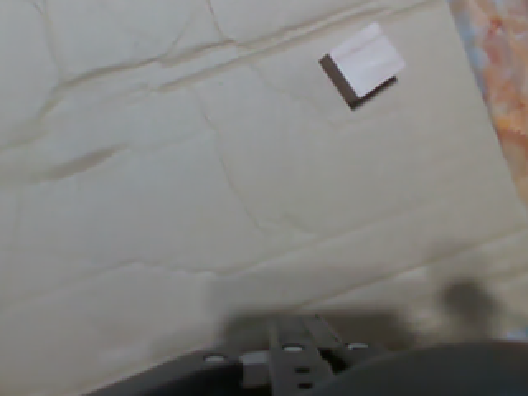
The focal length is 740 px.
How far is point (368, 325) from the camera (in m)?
0.418
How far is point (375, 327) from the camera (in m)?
0.417
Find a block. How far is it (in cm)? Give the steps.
Location: (363, 63)
Edge pixels: (347, 41), (380, 88)
Size in the image = sqrt((380 - 347)**2 + (88 - 41)**2) = 57 px
Actual size ~ 3.0 cm
Depth = focal length * actual size / size in the image = 740 * 3.0 / 57 = 38.9 cm
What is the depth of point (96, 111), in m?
0.425
